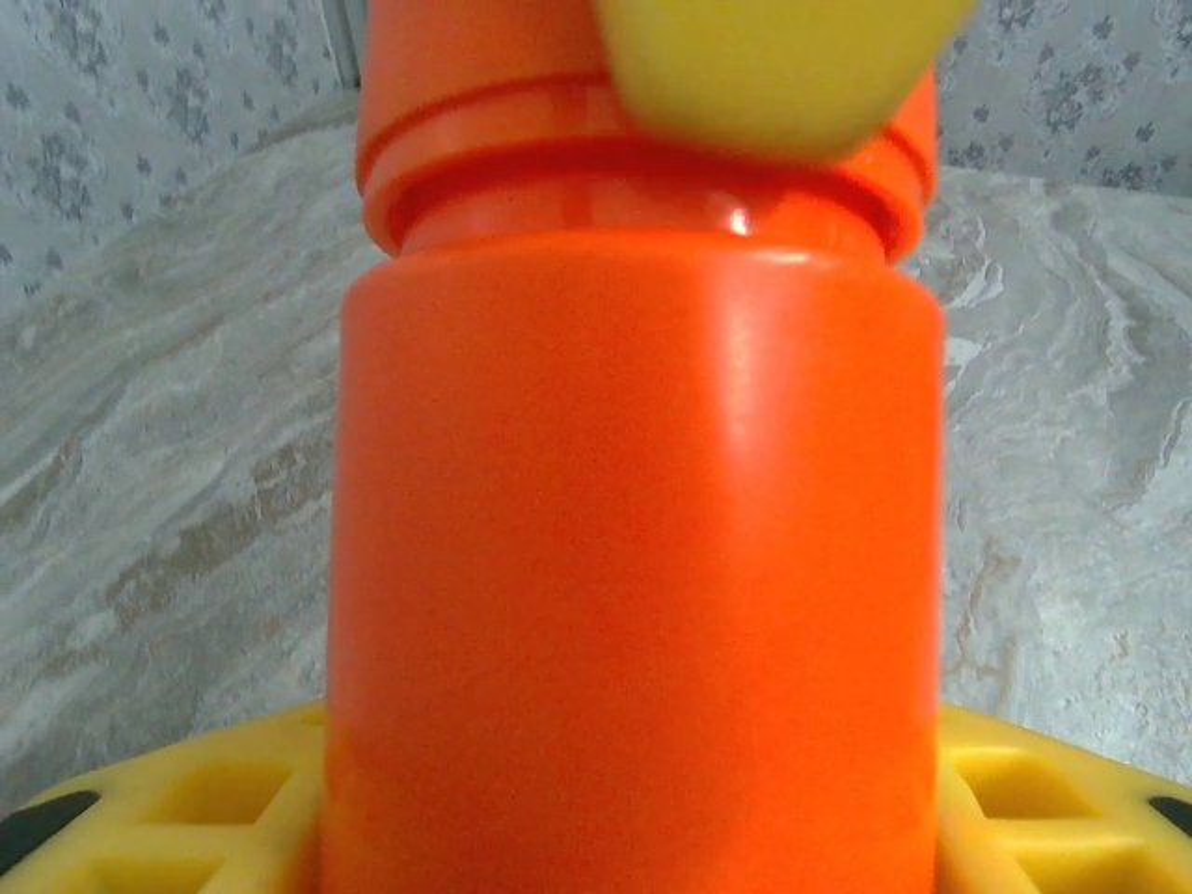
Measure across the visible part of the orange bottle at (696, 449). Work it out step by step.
Real size ≈ 4.8 cm
Edge pixels: (340, 445), (941, 453)
Size in the image = √((941 − 340)² + (453 − 445)²) = 601 px
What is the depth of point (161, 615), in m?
0.27
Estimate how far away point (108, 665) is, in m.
0.25
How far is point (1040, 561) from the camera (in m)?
0.29
